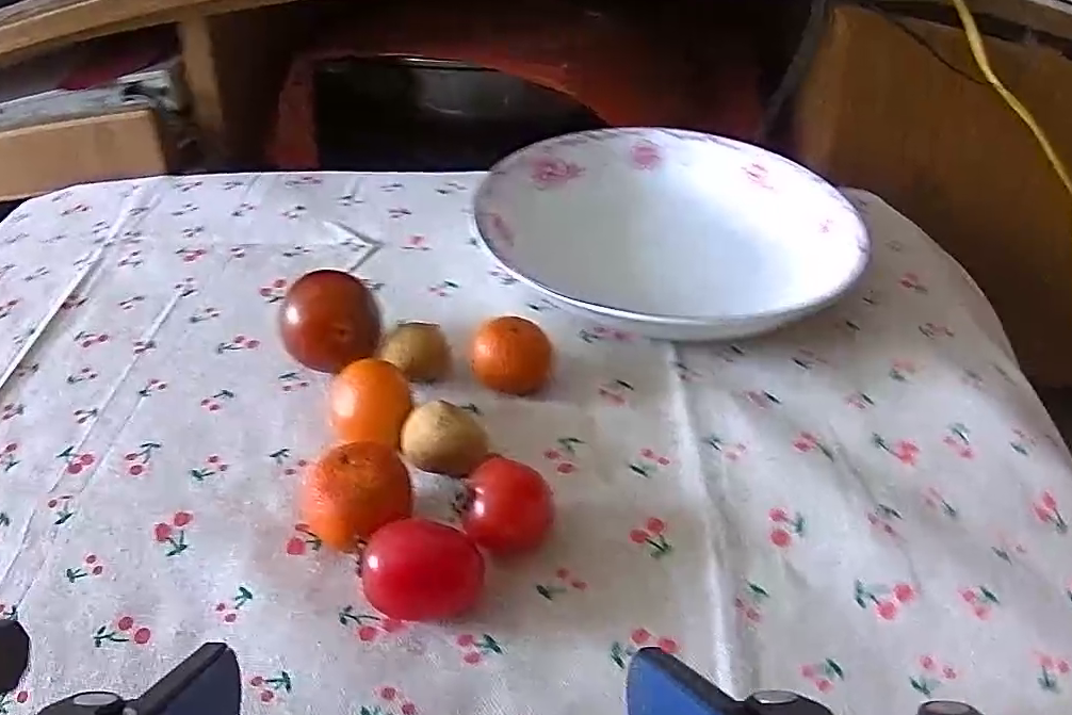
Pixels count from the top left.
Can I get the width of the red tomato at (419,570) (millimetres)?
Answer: 36 mm
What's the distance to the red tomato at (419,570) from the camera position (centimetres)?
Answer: 21.9 cm
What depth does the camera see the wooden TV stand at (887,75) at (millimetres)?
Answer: 377 mm
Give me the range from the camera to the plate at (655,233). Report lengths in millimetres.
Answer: 369 mm
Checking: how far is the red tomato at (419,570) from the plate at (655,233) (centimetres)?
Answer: 23.6 cm
